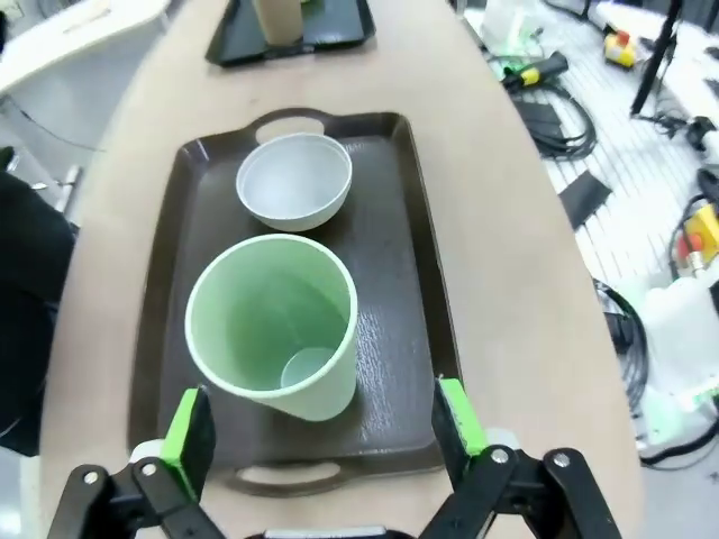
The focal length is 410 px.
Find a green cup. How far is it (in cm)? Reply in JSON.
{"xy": [272, 326], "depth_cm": 28.3}
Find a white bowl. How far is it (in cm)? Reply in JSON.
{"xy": [294, 181], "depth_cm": 42.7}
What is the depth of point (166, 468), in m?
0.090
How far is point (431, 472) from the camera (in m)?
0.292
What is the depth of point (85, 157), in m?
1.829
